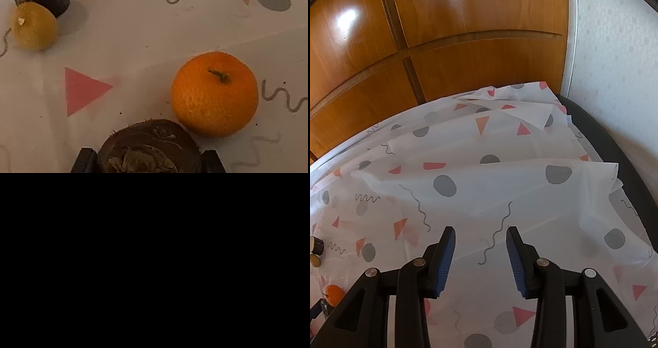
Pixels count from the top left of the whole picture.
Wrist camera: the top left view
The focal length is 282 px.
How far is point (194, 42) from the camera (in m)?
0.16
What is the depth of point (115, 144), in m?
0.11
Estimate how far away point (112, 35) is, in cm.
16.4
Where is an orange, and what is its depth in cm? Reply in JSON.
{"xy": [215, 99], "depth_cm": 11.1}
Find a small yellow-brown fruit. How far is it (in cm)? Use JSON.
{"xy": [34, 26], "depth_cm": 14.2}
